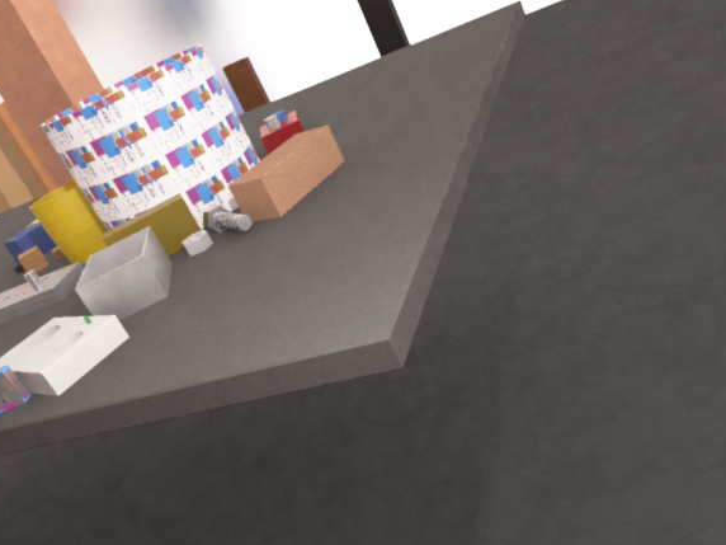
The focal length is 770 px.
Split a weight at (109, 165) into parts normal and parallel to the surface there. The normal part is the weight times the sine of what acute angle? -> 0 deg
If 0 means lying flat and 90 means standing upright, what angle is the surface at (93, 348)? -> 90 deg
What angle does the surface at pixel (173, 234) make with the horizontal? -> 90 deg
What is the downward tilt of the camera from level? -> 22 deg
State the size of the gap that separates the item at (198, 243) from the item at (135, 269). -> 2.3 centimeters
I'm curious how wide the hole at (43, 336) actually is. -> 4.0 centimeters
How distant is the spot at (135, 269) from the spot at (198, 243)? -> 12.1 centimeters
